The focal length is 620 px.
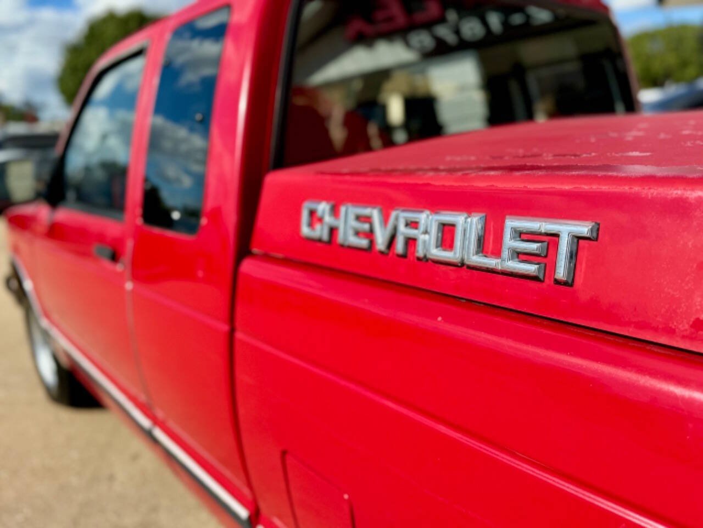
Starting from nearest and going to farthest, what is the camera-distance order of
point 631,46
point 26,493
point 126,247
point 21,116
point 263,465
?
point 263,465 < point 126,247 < point 26,493 < point 631,46 < point 21,116

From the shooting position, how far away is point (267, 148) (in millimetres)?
1589

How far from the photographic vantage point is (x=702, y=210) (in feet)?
2.56

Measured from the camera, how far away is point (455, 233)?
3.43 feet

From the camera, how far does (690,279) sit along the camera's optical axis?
0.79m

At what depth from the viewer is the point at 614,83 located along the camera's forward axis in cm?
324

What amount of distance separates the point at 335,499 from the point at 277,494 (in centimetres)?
29

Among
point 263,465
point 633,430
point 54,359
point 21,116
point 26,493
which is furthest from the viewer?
point 21,116

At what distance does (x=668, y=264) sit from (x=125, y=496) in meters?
2.56

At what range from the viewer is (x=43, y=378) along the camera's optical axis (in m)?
3.74

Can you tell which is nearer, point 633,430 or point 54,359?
point 633,430

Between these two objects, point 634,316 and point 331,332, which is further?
point 331,332

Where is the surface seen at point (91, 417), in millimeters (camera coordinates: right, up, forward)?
(-1474, -870, 3523)

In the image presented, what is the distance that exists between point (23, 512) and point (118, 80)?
6.03 feet

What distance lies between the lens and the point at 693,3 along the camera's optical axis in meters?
13.2

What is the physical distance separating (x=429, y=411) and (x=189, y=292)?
2.87 ft

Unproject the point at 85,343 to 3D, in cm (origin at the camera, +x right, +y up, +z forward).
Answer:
(-119, -36, 279)

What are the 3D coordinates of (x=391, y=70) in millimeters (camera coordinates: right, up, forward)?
(417, 2000, 6422)

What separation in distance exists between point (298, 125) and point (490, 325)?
1.13 meters

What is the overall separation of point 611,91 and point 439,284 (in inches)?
105

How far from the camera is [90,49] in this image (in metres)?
40.4

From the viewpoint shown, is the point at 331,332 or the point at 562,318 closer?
the point at 562,318

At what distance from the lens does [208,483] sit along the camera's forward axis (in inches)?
73.5
